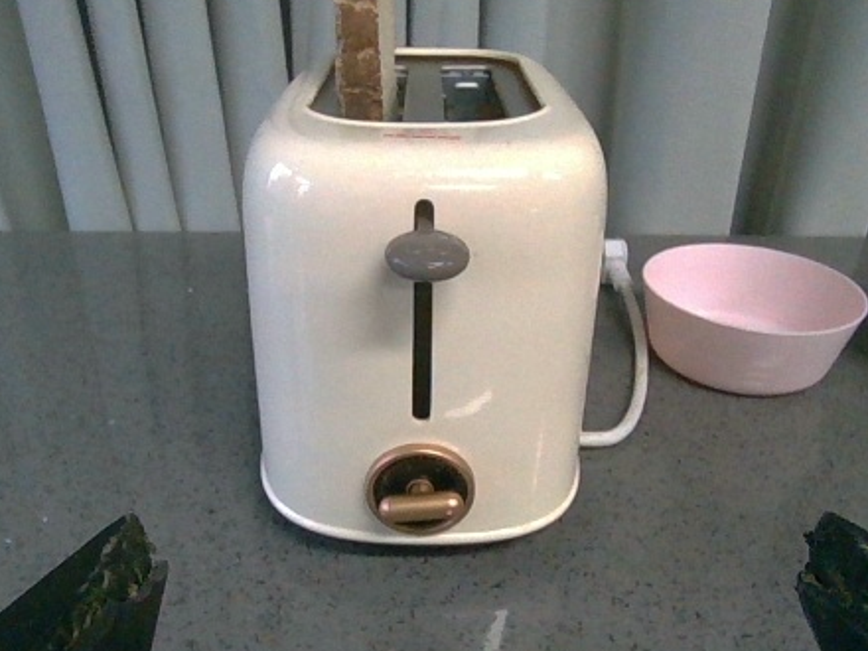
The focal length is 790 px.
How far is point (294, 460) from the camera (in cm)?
29.0
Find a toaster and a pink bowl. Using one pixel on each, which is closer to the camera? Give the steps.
Toaster: at (425, 245), depth ≈ 22.0 cm
Pink bowl: at (762, 344), depth ≈ 38.9 cm
Comparison: 22.0 < 38.9
Answer: toaster
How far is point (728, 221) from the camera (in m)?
0.62
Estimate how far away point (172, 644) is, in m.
0.27
